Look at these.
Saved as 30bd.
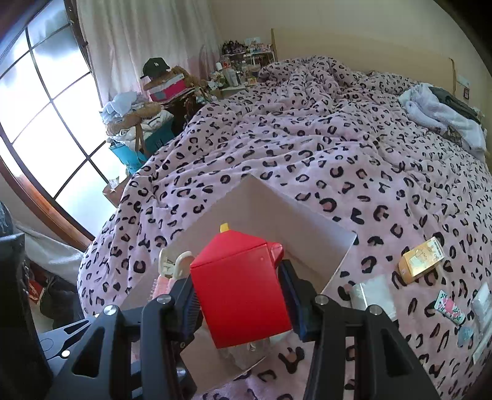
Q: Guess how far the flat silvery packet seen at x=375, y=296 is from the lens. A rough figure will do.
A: ~8 inches
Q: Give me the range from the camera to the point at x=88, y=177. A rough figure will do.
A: ~41 inches
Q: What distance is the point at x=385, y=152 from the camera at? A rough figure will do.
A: ~16 inches
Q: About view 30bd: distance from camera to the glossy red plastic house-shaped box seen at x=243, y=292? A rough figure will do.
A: ~3 inches
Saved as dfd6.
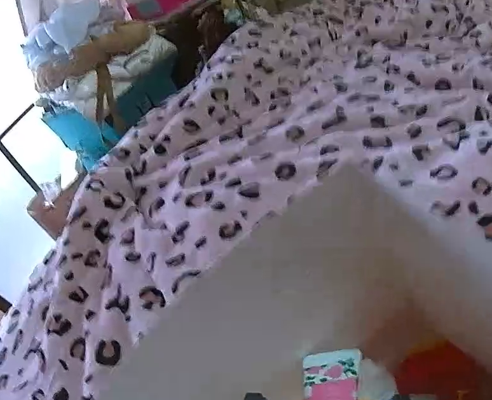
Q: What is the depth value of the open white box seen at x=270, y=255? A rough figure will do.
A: ~7 inches
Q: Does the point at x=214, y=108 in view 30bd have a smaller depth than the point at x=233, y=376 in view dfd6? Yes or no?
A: no
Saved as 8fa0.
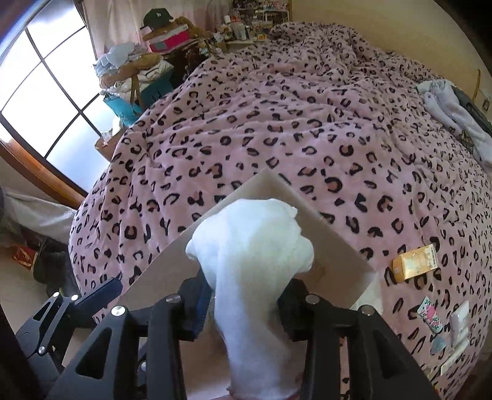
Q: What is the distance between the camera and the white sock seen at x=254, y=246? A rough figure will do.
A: ~3 inches
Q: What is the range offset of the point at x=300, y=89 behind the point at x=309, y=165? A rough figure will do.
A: ~5 inches
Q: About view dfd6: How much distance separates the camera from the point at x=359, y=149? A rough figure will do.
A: ~19 inches
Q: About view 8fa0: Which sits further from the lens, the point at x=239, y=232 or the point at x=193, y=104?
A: the point at x=193, y=104
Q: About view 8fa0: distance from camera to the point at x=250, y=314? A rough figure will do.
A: ~3 inches
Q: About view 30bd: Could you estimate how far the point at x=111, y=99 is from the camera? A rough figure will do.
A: ~36 inches
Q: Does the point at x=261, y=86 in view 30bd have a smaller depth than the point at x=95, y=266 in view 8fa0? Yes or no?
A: no
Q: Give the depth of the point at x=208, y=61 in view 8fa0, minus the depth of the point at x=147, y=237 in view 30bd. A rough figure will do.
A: 6 inches
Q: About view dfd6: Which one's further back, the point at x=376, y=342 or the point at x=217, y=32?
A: the point at x=217, y=32
